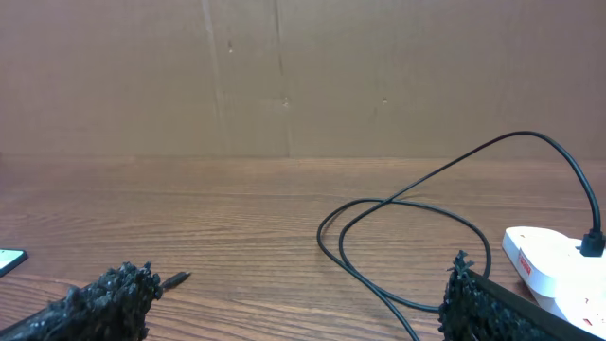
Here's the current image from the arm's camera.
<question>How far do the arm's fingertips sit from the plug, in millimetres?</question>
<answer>roughly 293 millimeters</answer>
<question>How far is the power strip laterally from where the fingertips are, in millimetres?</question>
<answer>219 millimeters right</answer>
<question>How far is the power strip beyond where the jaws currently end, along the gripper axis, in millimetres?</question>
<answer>roughly 125 millimeters</answer>
